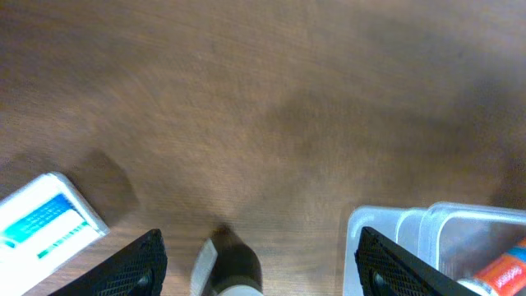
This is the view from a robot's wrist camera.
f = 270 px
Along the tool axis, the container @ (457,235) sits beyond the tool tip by 0.14 m.
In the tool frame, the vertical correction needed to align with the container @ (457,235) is 0.14 m down.
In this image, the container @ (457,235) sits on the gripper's right.
